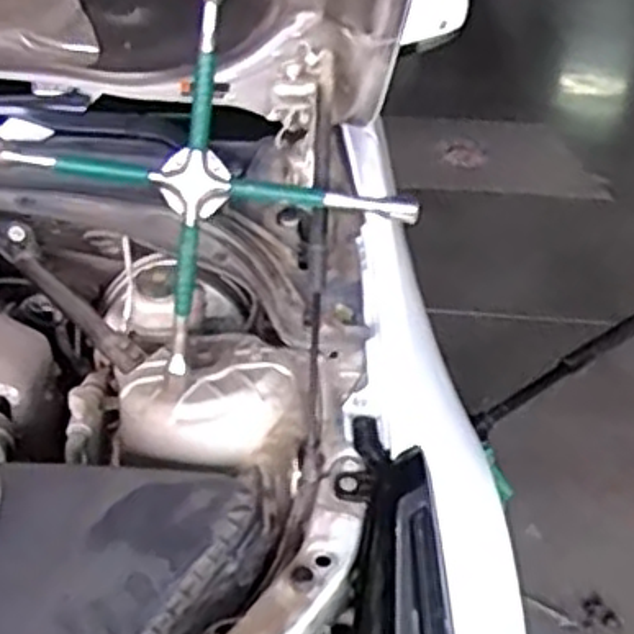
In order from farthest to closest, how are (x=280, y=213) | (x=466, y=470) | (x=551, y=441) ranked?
(x=551, y=441), (x=280, y=213), (x=466, y=470)

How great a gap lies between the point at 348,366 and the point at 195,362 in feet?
0.619

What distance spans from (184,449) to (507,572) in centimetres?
36.2

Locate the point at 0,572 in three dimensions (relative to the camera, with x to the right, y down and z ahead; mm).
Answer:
(-283, 228, 831)

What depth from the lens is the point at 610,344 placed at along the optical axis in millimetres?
2619

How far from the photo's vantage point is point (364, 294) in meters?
1.192

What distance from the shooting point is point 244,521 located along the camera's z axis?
88.9 centimetres

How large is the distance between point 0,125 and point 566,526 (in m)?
1.498

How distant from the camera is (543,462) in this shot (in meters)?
2.263

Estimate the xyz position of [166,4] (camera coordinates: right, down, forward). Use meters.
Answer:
(-0.169, -0.351, 1.008)

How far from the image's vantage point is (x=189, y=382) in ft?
3.264

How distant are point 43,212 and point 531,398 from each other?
1505mm

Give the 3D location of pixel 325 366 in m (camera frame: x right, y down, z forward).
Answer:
(0.009, 0.056, 1.098)

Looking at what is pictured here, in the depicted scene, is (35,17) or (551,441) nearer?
(35,17)

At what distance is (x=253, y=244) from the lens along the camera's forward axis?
1.189 meters

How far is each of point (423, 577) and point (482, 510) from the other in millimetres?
184

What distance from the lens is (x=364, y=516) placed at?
93.6cm

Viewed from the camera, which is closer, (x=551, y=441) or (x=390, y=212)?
(x=390, y=212)

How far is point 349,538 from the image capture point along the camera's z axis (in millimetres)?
912

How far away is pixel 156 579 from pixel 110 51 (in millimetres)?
588

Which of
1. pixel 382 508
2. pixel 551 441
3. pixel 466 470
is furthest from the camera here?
pixel 551 441

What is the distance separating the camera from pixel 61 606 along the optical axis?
80.6 cm

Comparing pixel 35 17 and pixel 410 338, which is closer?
pixel 35 17
